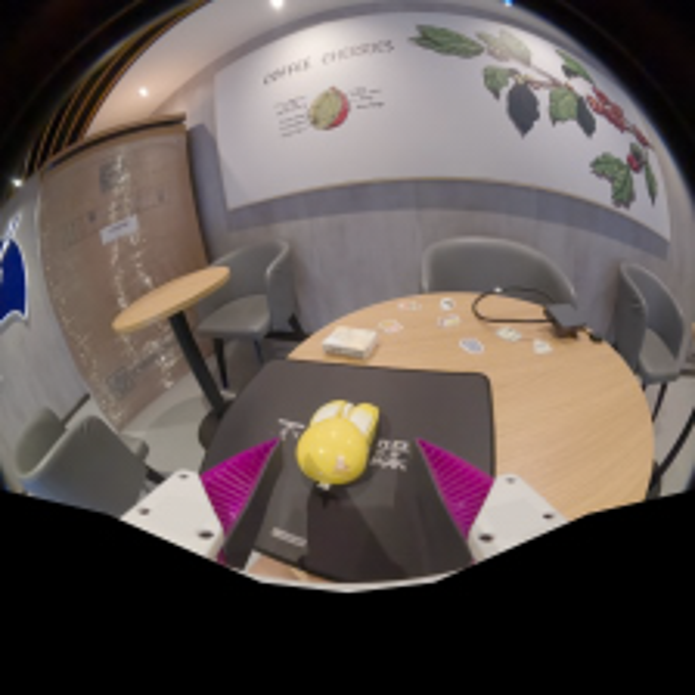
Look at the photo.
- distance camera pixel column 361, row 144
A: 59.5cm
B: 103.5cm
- B
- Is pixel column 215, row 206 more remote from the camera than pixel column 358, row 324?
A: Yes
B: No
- A
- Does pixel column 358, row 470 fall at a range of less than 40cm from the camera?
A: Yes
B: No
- A
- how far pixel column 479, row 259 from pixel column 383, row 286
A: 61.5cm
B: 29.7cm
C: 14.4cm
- A
